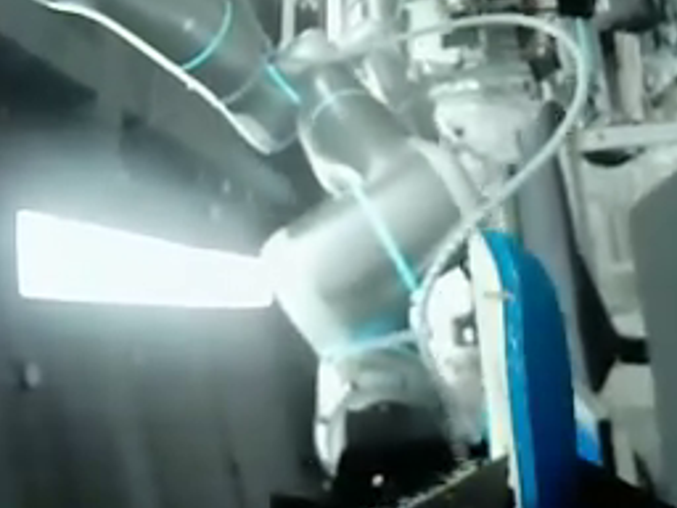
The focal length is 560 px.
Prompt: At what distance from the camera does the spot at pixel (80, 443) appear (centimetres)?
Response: About 270.8cm

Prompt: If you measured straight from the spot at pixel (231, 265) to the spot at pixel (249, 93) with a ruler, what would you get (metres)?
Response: About 2.730m

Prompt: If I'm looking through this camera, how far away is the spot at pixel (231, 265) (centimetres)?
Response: About 330.3cm

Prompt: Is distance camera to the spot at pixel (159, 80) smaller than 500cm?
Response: Yes

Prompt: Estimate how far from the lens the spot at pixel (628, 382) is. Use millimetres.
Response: About 1215mm

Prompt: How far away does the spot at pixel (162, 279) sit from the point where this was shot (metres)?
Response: About 2.556m

